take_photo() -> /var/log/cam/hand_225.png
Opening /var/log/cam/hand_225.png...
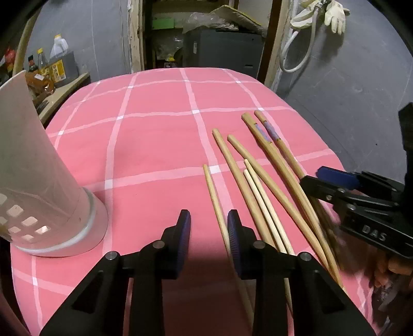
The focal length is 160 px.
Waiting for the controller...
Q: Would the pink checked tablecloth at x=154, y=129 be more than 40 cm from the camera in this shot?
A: no
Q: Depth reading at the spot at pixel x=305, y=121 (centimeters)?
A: 23.9
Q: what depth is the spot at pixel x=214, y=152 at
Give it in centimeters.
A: 16.7
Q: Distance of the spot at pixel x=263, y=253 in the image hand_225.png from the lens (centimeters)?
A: 7.2
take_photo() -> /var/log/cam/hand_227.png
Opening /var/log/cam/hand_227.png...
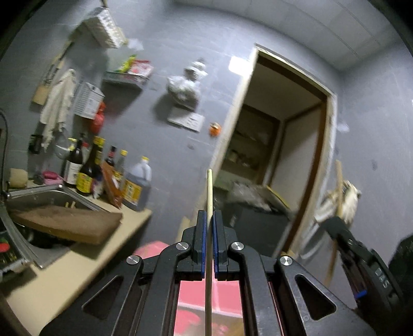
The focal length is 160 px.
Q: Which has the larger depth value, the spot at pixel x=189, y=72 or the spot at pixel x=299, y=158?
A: spot at pixel x=299, y=158
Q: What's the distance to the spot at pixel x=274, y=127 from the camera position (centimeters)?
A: 211.3
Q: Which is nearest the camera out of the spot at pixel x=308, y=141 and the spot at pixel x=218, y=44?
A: spot at pixel x=218, y=44
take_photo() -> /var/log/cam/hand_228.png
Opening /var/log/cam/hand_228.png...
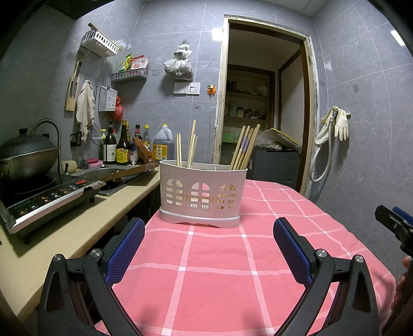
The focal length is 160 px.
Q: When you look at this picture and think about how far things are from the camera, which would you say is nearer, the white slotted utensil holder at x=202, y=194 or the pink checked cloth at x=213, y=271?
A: pink checked cloth
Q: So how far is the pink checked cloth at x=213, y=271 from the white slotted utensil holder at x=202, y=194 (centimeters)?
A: 15.5
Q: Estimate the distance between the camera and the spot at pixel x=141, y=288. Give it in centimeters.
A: 15.3
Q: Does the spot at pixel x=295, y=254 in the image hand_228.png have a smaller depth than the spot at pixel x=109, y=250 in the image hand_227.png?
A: yes
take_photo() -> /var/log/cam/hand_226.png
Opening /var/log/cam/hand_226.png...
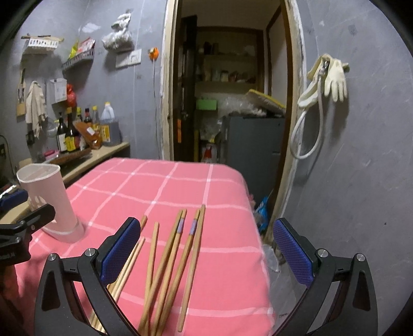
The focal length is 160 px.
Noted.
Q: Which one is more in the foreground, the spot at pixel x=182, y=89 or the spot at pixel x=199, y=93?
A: spot at pixel x=182, y=89
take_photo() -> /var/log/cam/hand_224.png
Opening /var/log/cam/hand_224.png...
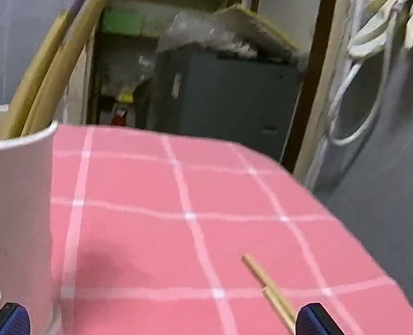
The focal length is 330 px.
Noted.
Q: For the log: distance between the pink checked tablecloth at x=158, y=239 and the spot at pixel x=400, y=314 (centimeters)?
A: 23.7
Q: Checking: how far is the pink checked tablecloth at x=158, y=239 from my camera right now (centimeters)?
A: 26.8
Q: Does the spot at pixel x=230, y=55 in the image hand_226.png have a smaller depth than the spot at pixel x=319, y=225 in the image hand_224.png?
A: no
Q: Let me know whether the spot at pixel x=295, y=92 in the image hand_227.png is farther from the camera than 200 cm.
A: no
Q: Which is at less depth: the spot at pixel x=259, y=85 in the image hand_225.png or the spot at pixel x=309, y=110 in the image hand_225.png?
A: spot at pixel x=259, y=85 in the image hand_225.png
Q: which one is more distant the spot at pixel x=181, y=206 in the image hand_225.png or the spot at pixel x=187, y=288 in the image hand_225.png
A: spot at pixel x=181, y=206 in the image hand_225.png
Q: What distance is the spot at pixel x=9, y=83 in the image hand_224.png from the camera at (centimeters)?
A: 68.5
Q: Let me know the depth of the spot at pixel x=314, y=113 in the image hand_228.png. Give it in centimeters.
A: 94.1
